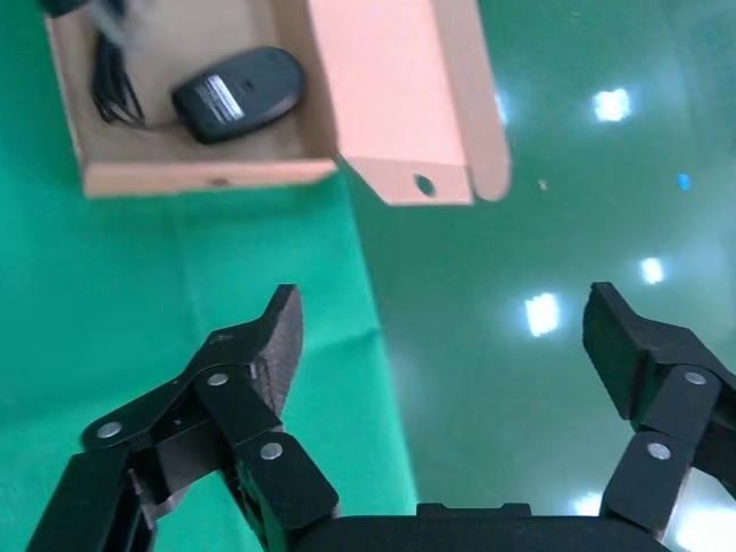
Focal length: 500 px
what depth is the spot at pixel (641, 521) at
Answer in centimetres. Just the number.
6.7
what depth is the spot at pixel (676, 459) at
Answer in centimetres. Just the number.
7.7
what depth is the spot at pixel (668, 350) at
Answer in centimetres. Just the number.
10.9
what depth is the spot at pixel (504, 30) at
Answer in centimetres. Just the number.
45.8
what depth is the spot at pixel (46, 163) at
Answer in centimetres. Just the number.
28.5
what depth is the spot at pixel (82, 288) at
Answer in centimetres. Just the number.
28.5
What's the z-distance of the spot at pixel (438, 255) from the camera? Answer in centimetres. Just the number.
39.5
